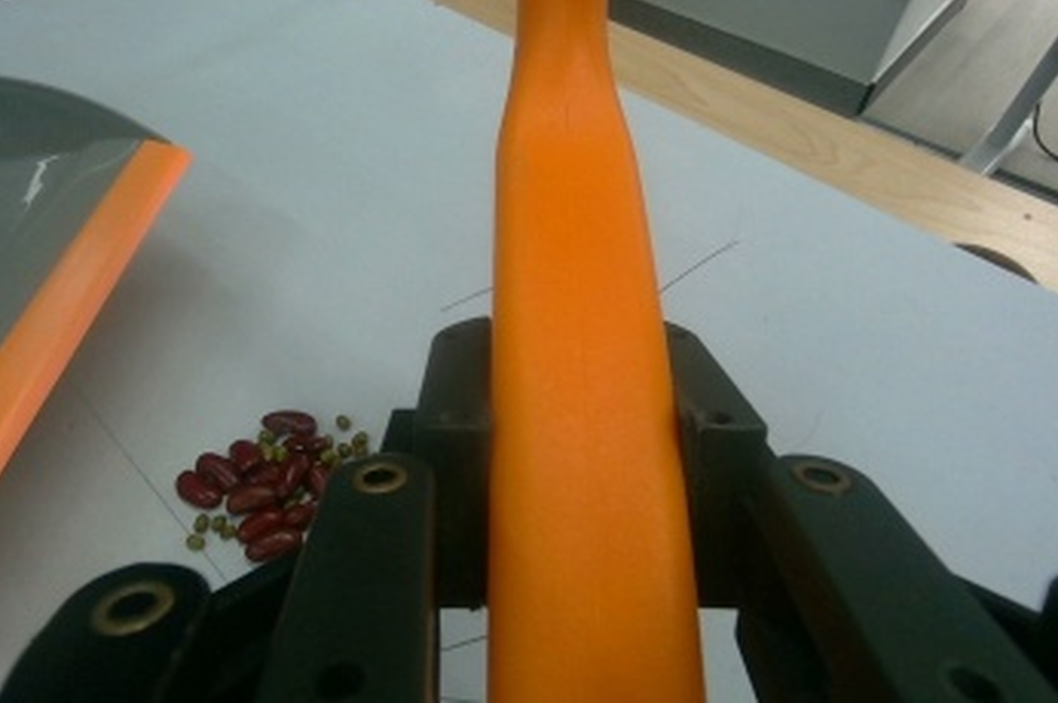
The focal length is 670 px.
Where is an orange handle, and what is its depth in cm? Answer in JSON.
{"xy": [594, 622], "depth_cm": 6.8}
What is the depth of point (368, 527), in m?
0.063
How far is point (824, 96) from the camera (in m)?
1.554
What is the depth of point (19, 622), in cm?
18.2
